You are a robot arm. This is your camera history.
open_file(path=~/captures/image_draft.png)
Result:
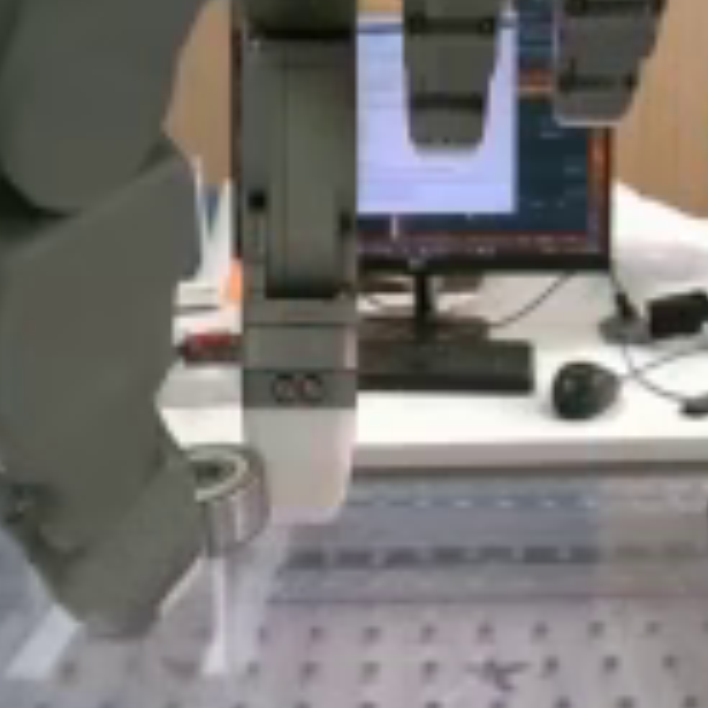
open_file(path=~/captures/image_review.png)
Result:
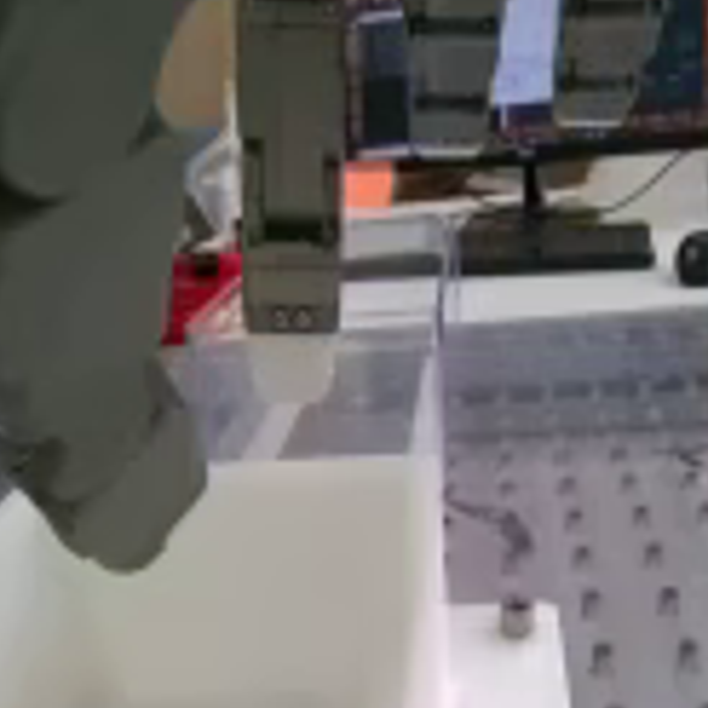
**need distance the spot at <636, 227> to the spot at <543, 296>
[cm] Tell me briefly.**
Roughly 24.0cm in a straight line.

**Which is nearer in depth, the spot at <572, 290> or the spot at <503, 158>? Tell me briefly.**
The spot at <572, 290> is closest.

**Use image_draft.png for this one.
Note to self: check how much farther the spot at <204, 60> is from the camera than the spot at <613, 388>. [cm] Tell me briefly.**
The spot at <204, 60> is 187.3cm farther back.

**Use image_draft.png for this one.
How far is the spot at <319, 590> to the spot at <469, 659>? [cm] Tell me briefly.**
I get 8.2cm.

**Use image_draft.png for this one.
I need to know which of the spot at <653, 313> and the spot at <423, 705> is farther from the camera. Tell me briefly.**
Looks like the spot at <653, 313>.

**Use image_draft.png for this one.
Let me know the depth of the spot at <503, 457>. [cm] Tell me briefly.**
Maybe 75.9cm.

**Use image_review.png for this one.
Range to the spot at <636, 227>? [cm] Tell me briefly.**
Its depth is about 100.8cm.

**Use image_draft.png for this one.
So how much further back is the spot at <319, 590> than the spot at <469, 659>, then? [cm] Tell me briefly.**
Close to 5.1cm.

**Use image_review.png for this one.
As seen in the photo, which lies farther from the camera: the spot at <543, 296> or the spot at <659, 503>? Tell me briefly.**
That's the spot at <543, 296>.

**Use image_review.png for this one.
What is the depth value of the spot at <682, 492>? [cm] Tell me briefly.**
I'd say 30.2cm.

